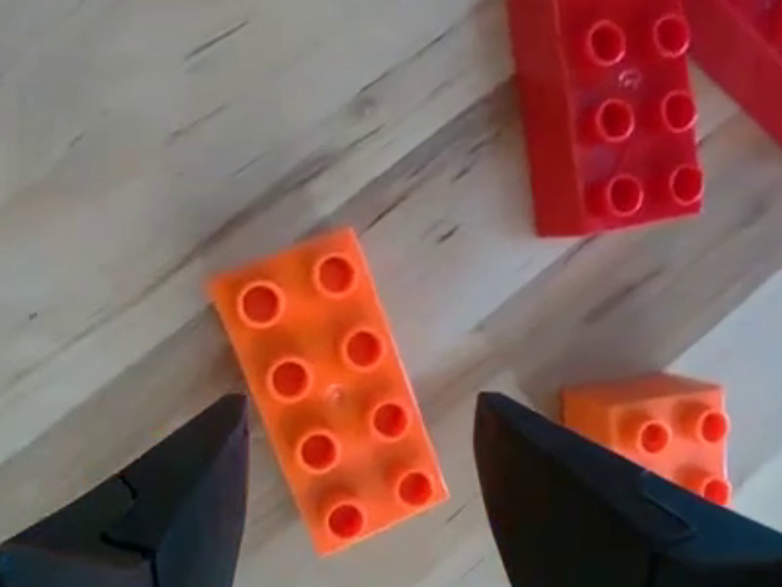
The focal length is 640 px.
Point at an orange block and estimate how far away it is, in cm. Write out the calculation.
Pixel: (294, 302)
Edge pixels: (279, 255), (387, 526)
Apparent size = sqrt((387 - 279)^2 + (526 - 255)^2) = 292 px
Real size ≈ 6.2 cm
Distance = focal length * real size / apparent size = 640 * 6.2 / 292 = 13.6 cm
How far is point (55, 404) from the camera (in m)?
0.138
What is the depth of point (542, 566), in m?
0.082
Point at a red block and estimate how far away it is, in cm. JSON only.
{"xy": [599, 26], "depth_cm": 13.2}
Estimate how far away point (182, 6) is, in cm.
13.6
